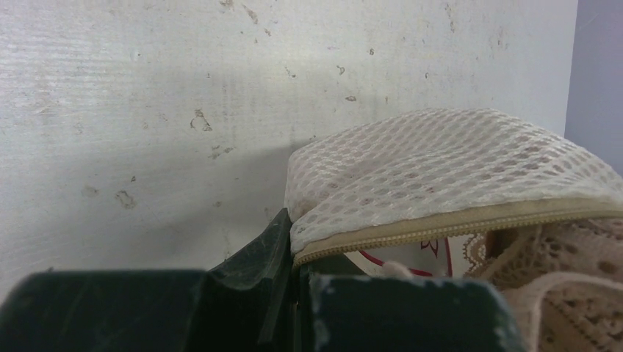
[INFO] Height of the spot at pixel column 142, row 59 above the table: 0.0 inches.
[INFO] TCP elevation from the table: 2.9 inches.
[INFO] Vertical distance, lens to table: 7.6 inches.
